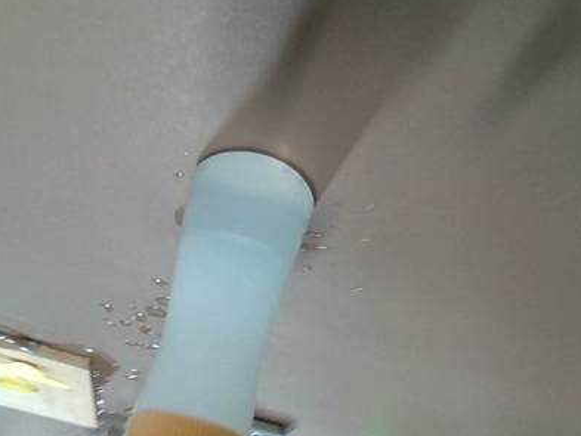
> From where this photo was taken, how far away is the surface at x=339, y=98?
Somewhere near 26.3 cm.
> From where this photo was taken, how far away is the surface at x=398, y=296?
Somewhere near 40.3 cm.
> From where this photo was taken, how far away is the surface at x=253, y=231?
Somewhere near 27.9 cm.
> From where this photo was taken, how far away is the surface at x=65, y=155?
Somewhere near 33.5 cm.
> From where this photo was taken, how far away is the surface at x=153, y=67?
Somewhere near 26.7 cm.
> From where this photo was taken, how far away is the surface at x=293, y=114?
Somewhere near 27.7 cm.
